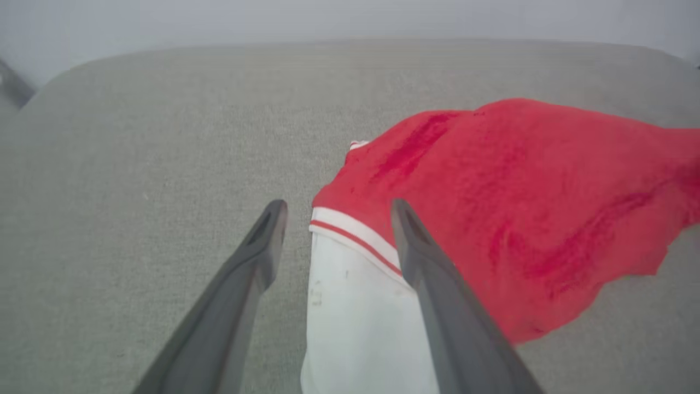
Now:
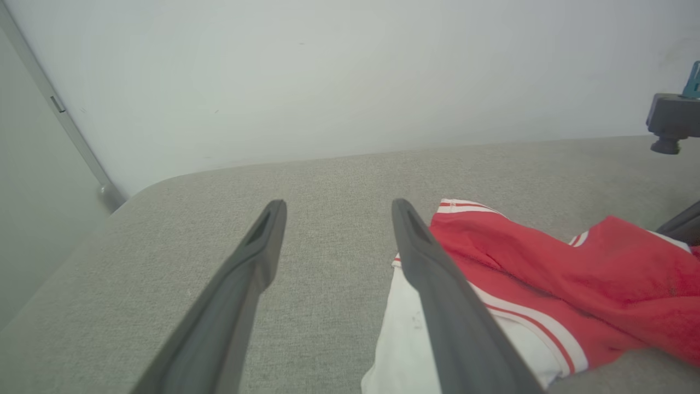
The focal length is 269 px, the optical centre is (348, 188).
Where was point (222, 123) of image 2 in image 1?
out of view
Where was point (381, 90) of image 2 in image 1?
out of view
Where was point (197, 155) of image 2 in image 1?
[118, 32]
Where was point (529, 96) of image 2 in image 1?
out of view
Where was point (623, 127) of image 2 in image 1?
[590, 34]
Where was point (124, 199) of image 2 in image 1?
[32, 90]
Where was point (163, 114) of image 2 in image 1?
out of view
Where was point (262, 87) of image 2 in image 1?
out of view
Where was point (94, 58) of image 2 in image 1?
out of view
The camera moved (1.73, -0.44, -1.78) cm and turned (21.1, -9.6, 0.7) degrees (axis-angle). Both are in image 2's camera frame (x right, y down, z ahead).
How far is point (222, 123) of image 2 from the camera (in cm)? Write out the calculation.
Match in image 1: out of view, so can't triangulate
Depth ≈ 59.6 cm
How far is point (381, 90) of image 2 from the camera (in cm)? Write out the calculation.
Match in image 1: out of view, so can't triangulate
Depth ≈ 57.3 cm
